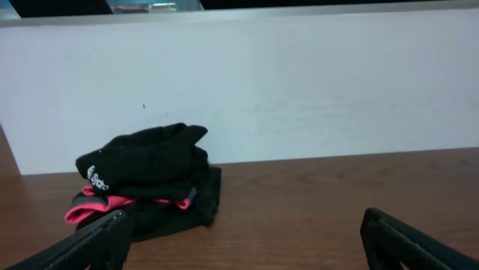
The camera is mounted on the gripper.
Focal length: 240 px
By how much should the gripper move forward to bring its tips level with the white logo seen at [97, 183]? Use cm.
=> about 21.3cm
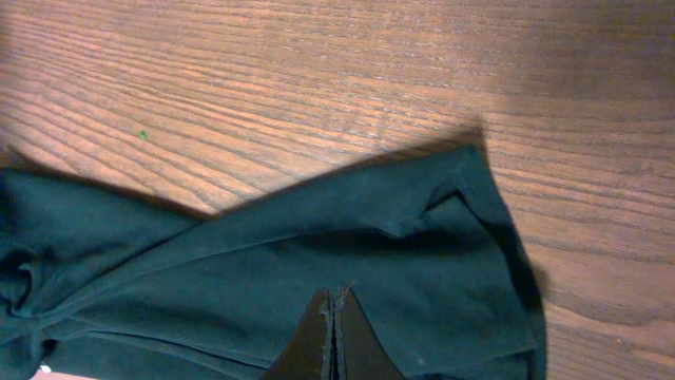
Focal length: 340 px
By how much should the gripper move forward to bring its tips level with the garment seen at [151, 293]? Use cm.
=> about 14.9cm
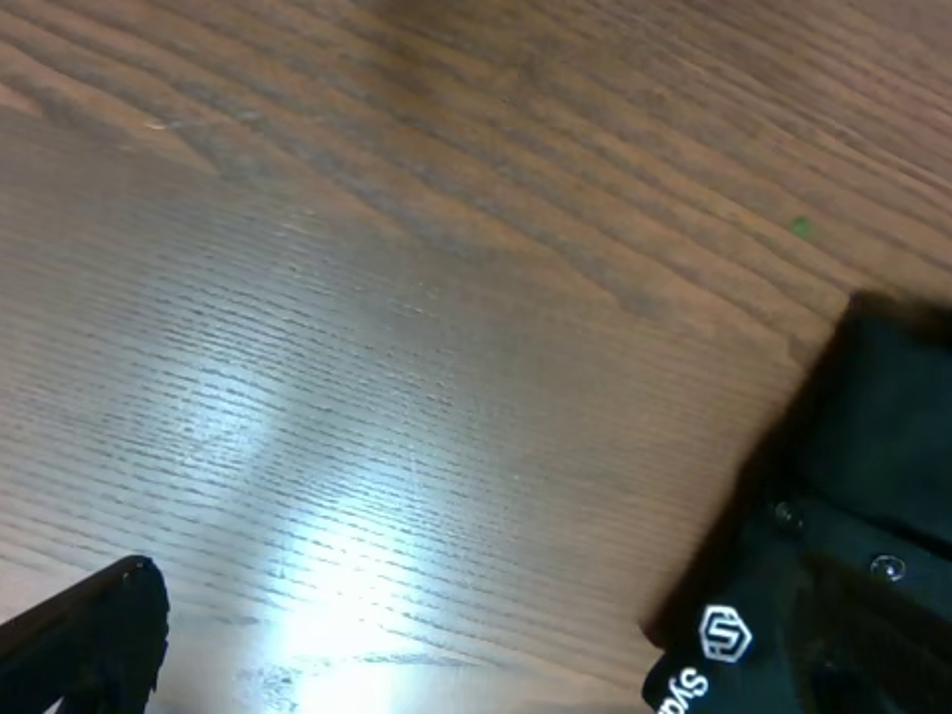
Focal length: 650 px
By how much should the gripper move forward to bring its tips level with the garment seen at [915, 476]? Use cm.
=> about 14.0cm
